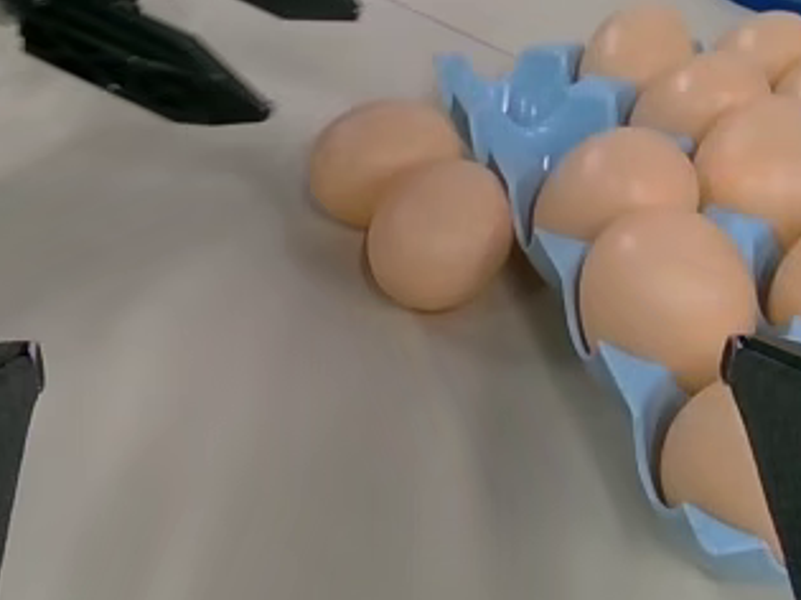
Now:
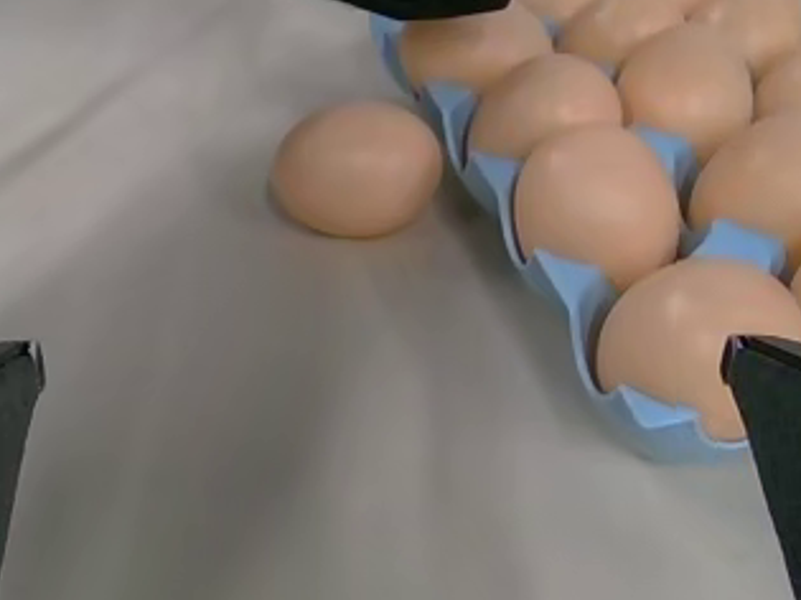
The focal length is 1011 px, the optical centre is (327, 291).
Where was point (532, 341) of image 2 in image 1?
[593, 432]
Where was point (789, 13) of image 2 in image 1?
out of view
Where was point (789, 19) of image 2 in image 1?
out of view
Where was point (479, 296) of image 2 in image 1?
[540, 379]
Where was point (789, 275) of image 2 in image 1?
out of view
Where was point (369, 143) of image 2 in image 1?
[434, 215]
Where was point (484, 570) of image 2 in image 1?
out of view
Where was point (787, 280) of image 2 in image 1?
out of view
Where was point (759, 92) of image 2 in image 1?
out of view
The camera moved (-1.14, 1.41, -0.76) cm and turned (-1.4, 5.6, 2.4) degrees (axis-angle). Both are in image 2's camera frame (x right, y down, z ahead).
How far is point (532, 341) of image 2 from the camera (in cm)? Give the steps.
Same point in image 1: (593, 432)
Lens distortion: small
Without the rotation = (593, 432) rotated by (1.4, -5.6, -2.4) degrees = (494, 395)
Shift in y = 395 - 341 = 54 px
Pixels from centre = 395 - 291 = 104 px
Depth = (focal length * move down - pixels from centre * move ahead) / shift = (1011 * 1.41 - 104 * (-0.76)) / 54 = (1425.51 - (-79.04)) / 54 = 1504.55 / 54 = 27.9 cm
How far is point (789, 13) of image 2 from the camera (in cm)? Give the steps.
Same point in image 1: out of view, so can't triangulate
Depth ≈ 34.4 cm
